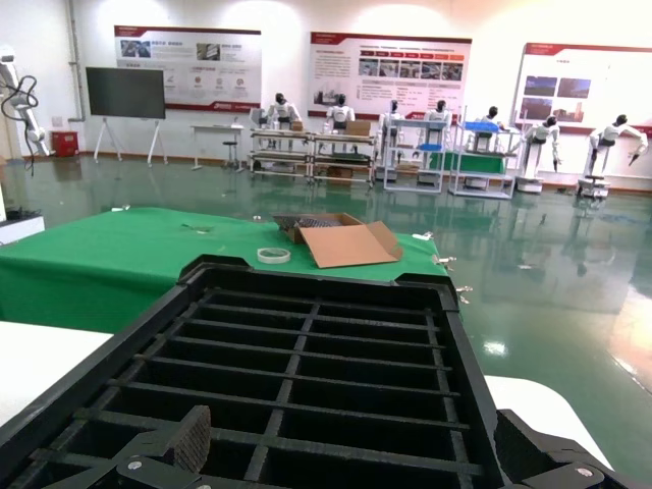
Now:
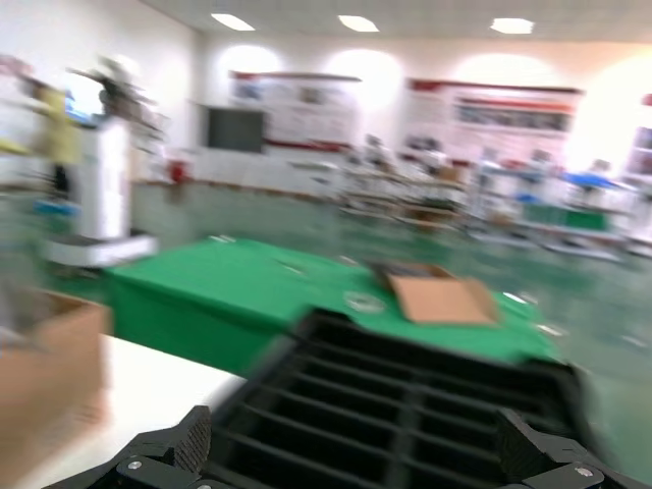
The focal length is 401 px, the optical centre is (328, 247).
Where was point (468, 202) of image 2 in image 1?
[377, 154]
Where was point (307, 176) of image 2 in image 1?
[214, 140]
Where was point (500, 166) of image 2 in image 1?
[405, 118]
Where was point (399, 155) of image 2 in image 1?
[308, 112]
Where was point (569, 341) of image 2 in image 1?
[474, 275]
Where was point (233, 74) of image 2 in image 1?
[118, 30]
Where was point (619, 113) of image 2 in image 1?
[506, 62]
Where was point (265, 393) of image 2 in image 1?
[152, 340]
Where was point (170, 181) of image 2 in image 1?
[58, 156]
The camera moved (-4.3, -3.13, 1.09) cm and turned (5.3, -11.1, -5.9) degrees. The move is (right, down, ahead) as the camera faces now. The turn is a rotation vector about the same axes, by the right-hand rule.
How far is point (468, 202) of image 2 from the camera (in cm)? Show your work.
Same point in image 1: (377, 154)
Lens distortion: small
With the camera's turn undone = (377, 154) rotated by (-5.3, 11.1, 5.9) degrees = (465, 199)
Shift in x = 465 − 468 = -3 px, too small to triangulate
Estimated depth ≈ 649.1 cm
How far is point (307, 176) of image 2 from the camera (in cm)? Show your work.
Same point in image 1: (214, 140)
Lens distortion: small
With the camera's turn undone = (214, 140) rotated by (-5.3, 11.1, 5.9) degrees = (305, 175)
Shift in x = 305 − 307 = -2 px, too small to triangulate
Estimated depth ≈ 751.2 cm
